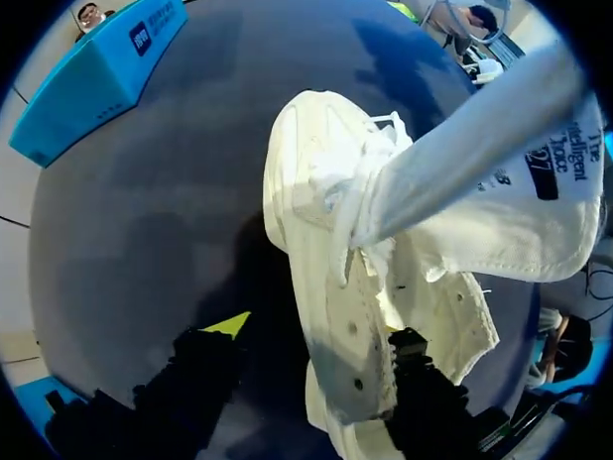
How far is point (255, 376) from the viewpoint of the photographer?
13.7 centimetres

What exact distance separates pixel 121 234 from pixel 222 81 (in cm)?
20.6

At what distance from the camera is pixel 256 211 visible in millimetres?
165

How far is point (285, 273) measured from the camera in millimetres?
157

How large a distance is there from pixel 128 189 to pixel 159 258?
0.286 feet

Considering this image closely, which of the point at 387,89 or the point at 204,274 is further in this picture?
the point at 387,89

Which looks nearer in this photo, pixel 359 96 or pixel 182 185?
pixel 182 185

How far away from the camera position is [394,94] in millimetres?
214

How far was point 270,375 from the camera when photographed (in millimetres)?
139

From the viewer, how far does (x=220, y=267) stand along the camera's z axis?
153 millimetres

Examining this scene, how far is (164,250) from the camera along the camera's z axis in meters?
0.149

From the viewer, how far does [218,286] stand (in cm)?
15.0

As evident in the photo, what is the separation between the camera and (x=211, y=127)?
0.177 metres

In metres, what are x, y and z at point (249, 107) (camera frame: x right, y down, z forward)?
(-0.058, -0.128, 0.186)

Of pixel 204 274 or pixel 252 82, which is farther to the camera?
pixel 252 82

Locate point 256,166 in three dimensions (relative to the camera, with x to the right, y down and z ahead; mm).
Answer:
(-43, -56, 173)

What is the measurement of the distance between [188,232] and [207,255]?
26 mm

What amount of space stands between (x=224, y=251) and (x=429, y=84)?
14.66 inches

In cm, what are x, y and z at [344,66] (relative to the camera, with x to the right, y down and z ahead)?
(5.3, -22.0, 21.6)

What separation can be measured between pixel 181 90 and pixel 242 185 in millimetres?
175

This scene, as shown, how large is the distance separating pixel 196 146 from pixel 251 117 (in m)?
0.061
